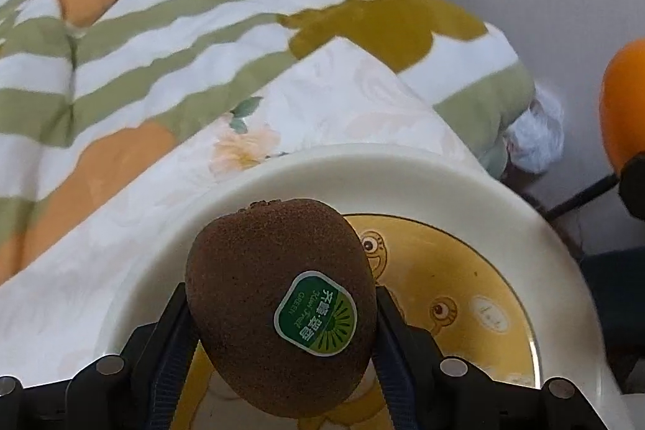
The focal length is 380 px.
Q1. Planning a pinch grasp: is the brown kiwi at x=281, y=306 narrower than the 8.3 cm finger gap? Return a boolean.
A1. true

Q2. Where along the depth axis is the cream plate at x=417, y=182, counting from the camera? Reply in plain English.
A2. The cream plate at x=417, y=182 sits 14.9 cm from the camera.

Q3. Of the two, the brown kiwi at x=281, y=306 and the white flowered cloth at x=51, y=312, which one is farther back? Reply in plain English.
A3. Of the two, the brown kiwi at x=281, y=306 and the white flowered cloth at x=51, y=312, the farther is the white flowered cloth.

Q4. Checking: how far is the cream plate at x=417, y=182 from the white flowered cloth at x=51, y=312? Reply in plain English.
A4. distance from the cream plate at x=417, y=182 to the white flowered cloth at x=51, y=312 is roughly 17.1 cm

